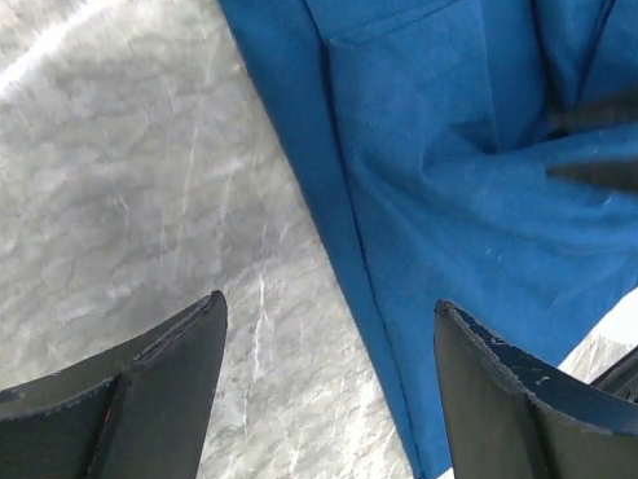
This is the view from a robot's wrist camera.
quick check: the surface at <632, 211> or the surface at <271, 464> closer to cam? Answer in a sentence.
When the surface at <632, 211> and the surface at <271, 464> are compared by distance to the camera, the closer is the surface at <271, 464>.
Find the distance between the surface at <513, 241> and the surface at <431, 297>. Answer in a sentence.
The vector from the surface at <513, 241> to the surface at <431, 297> has a length of 5.5cm.
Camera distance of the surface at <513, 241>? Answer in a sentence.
The estimated depth of the surface at <513, 241> from the camera is 25.7cm.
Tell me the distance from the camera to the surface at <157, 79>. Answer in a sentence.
The surface at <157, 79> has a depth from the camera of 16.7cm.
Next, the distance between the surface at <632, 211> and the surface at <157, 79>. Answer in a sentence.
The vector from the surface at <632, 211> to the surface at <157, 79> has a length of 27.5cm.
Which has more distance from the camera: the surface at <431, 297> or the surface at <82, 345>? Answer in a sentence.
Given the surface at <82, 345> and the surface at <431, 297>, the farther one from the lens is the surface at <431, 297>.
